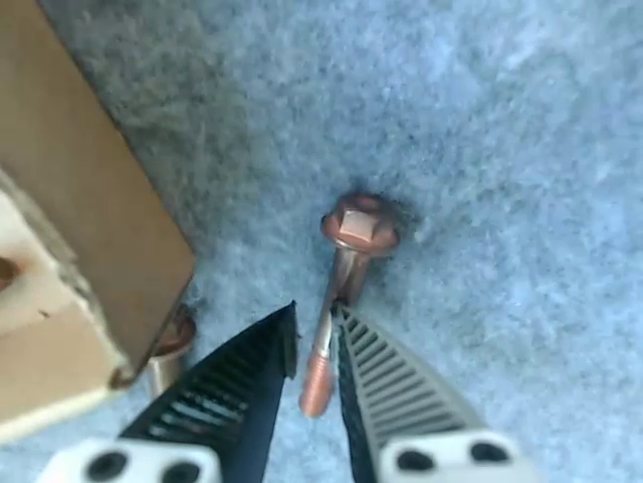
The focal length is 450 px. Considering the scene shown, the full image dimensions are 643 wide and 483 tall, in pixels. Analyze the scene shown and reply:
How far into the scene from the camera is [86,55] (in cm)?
10.8

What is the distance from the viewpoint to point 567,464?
0.536ft

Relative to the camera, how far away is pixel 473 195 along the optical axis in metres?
0.121

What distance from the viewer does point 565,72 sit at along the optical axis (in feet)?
0.352

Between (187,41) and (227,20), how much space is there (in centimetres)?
1.1

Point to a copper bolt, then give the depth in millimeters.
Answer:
(353, 233), 117 millimeters

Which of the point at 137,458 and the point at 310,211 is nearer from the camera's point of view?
the point at 137,458

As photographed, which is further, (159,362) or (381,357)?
(159,362)

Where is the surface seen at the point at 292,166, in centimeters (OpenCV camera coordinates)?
(-0.7, -2.0, 11.8)

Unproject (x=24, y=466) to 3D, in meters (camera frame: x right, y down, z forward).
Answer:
(-0.113, 0.086, 0.172)

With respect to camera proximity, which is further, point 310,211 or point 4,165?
point 310,211

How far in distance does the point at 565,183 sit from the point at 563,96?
2.3 centimetres

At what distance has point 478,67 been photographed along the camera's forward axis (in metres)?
0.107

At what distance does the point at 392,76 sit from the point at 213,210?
0.058 m

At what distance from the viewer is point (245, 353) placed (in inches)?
4.18

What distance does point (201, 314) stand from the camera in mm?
139

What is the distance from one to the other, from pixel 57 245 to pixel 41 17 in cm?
6.0

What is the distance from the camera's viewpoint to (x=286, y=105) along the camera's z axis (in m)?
0.112
